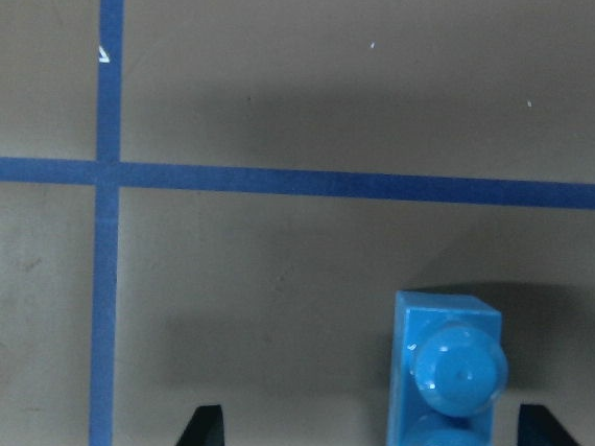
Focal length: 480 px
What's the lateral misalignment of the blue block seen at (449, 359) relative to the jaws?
1.7 centimeters to the right
